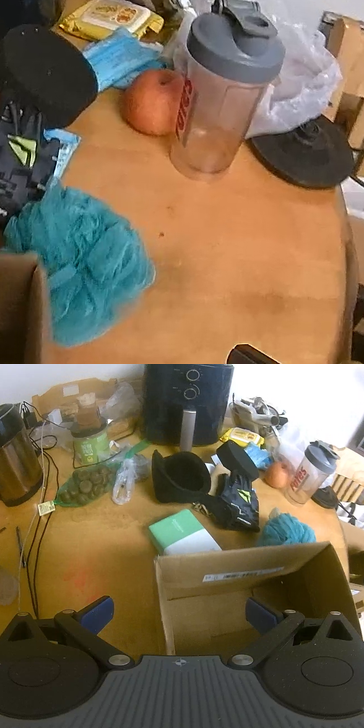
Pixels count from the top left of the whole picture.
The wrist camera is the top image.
(1) Of the spot at pixel 166,284 and the spot at pixel 344,219, which has the smaller depth? Tell me briefly.
Solution: the spot at pixel 166,284
(2) So is the spot at pixel 192,336 further from the camera than 200 mm, would you say?
Solution: yes
(3) How far is the spot at pixel 80,123 from where the picture was taken? (in mm) Tell me briefly.
Solution: Its depth is about 525 mm.
(4) In this picture, how far from the camera is the spot at pixel 48,90? (in mm) Tell me briefly.
Solution: Estimated at 456 mm.
(5) I'd like the distance from the camera to the spot at pixel 104,126. (in mm) Tell me briefly.
Solution: Roughly 531 mm.
(6) What distance separates the spot at pixel 339,249 from the camera? (in mm) Tell me briefly.
Solution: 496 mm from the camera.
